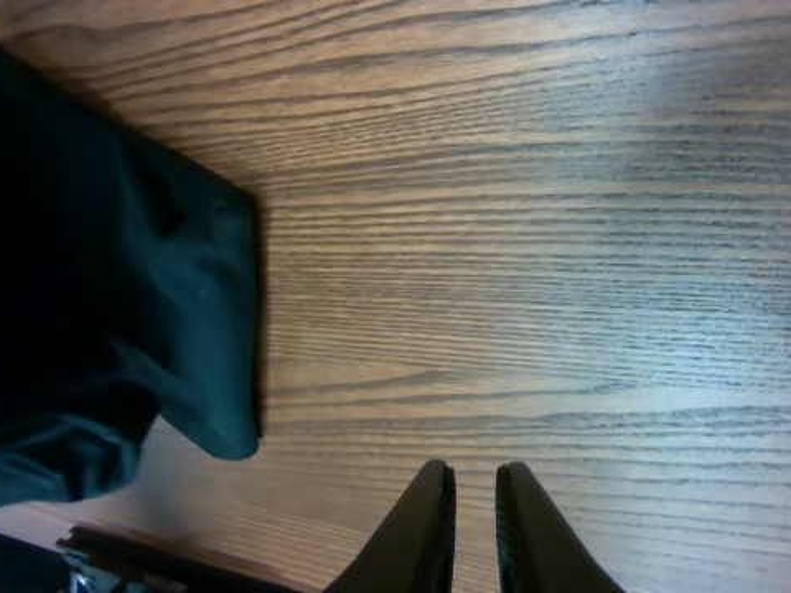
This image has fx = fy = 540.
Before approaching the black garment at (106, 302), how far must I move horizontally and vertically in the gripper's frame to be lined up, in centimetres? 17.4 to the left, then 3.6 down
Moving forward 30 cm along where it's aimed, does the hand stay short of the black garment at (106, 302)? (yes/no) No.
